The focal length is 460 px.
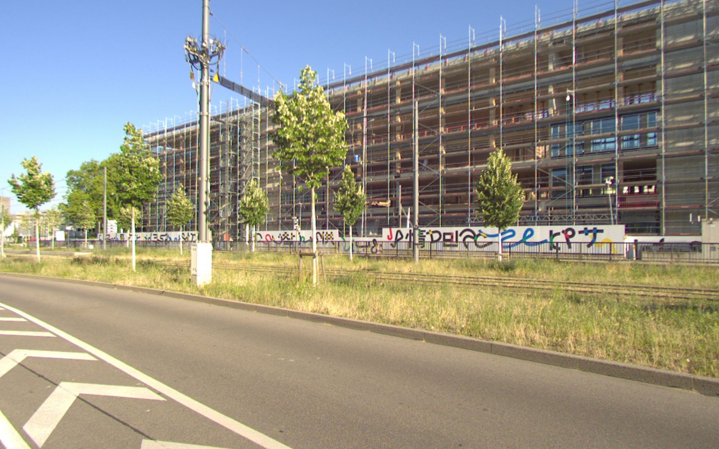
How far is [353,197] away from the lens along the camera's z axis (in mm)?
30775

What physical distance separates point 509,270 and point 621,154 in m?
23.7

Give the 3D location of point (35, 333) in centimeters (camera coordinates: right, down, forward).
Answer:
(-522, 170, 711)

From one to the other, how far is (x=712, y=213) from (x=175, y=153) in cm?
7034

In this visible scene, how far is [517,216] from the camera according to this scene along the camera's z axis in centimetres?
2425

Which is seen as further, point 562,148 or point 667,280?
point 562,148

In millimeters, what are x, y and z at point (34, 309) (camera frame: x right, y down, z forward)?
(-7061, 1782, 9591)

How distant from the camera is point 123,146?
18.1 meters

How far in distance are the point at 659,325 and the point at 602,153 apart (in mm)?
38015

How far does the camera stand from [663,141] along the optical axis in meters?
38.4

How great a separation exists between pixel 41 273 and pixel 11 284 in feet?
12.6

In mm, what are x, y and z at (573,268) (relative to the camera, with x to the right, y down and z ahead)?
(9007, 1815, 20060)

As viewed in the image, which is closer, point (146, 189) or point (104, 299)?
point (104, 299)

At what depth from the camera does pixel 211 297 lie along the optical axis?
419 inches

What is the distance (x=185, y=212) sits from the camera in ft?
140

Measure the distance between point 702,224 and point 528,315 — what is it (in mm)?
30950

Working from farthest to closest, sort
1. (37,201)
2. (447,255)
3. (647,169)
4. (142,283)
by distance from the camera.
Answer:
(647,169)
(447,255)
(37,201)
(142,283)

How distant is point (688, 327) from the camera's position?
7431 mm

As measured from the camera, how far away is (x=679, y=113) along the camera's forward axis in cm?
3788

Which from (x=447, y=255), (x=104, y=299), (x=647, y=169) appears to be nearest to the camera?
(x=104, y=299)

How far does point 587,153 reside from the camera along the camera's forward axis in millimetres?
41282

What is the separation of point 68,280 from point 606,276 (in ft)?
67.1

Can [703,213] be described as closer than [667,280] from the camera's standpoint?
No
